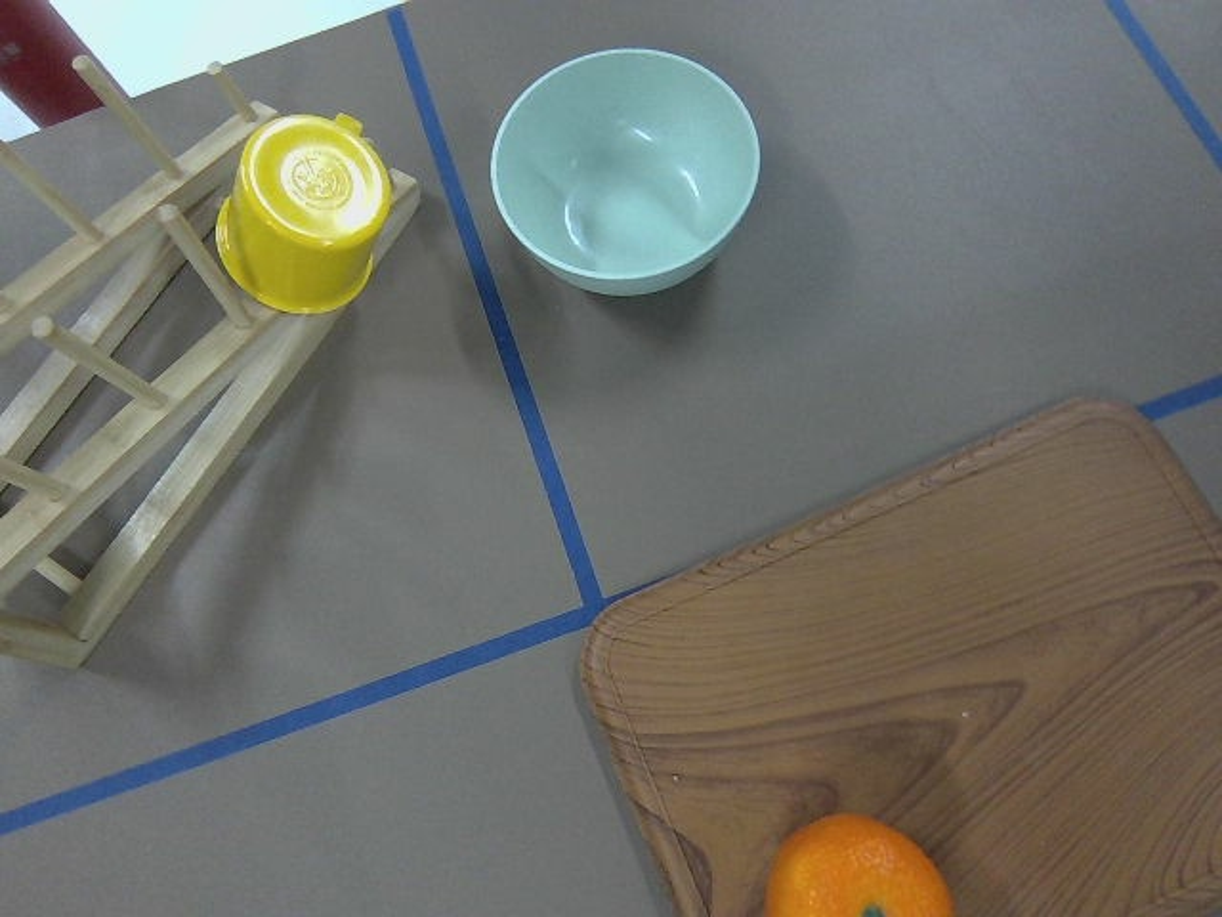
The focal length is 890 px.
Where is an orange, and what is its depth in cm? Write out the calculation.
Location: (856, 872)
Endpoints: (772, 865), (934, 865)
Size in pixels = 934 - 772 = 162 px
Real size ~ 6.1 cm
Depth = focal length * real size / size in pixels = 890 * 6.1 / 162 = 33.5 cm
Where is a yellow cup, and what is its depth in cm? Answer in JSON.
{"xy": [308, 211], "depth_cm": 38.6}
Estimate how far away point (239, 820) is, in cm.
41.6
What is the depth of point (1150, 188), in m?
0.480
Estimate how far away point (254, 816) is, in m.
0.416
